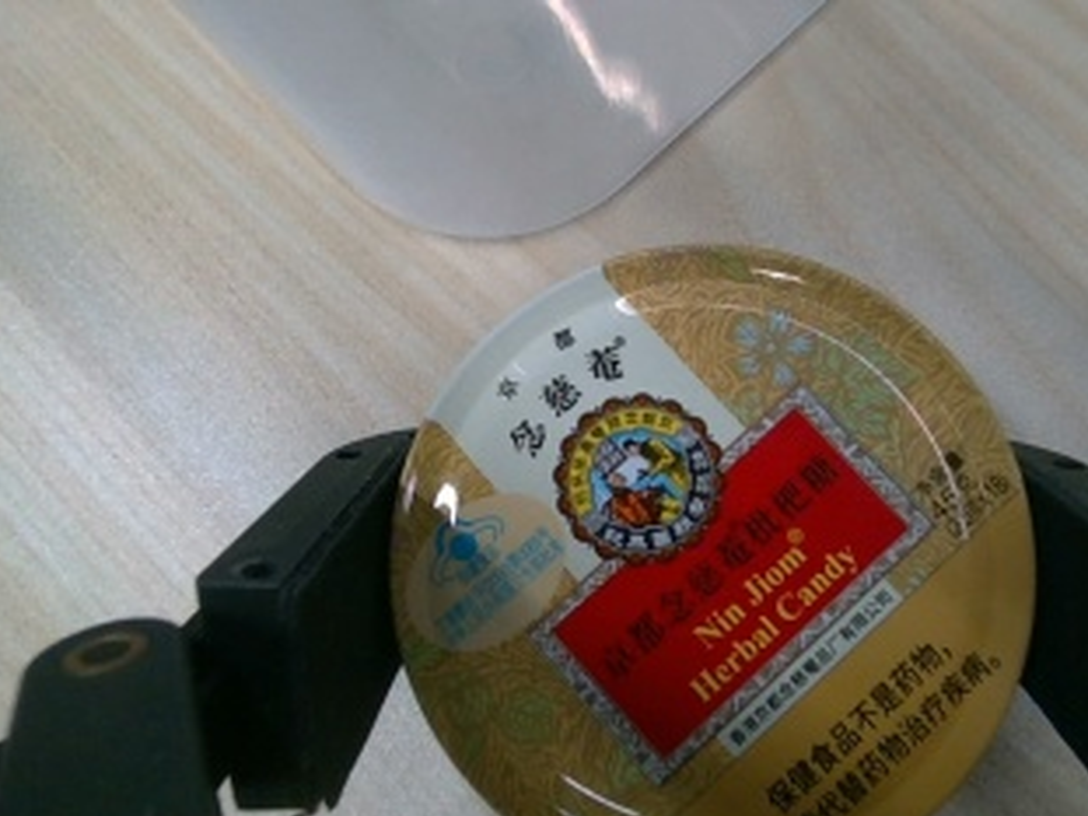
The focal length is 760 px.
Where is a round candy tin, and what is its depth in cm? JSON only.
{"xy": [715, 527], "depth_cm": 7.1}
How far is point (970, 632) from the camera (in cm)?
7.0
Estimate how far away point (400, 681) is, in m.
0.102
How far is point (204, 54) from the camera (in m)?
0.115
